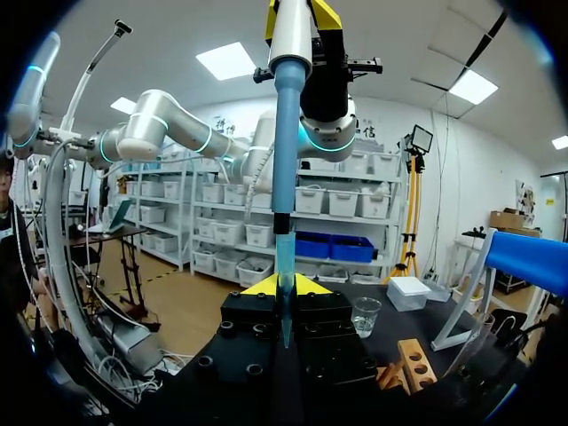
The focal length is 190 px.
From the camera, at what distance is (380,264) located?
5.321ft

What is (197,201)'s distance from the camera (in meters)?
2.223

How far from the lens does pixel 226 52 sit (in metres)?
1.437

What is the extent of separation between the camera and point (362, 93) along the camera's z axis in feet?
6.902

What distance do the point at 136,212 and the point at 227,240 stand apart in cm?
220.7

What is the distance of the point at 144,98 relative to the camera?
30.5 centimetres

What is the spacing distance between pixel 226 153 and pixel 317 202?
4.006 feet

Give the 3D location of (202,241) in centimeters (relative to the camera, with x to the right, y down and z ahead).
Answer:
(-121.5, 49.1, 245.5)

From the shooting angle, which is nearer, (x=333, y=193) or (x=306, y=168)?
(x=333, y=193)

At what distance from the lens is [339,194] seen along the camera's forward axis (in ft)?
5.452

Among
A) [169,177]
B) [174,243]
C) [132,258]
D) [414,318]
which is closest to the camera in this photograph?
[414,318]

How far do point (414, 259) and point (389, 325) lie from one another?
5.571 feet

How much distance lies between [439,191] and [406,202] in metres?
1.016

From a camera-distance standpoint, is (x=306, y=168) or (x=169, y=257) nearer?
(x=306, y=168)

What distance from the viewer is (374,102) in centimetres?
213.9

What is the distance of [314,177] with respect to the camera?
7.155 feet

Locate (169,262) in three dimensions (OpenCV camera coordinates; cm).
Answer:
(-179.4, 82.9, 233.3)

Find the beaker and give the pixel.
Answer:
(364,314)
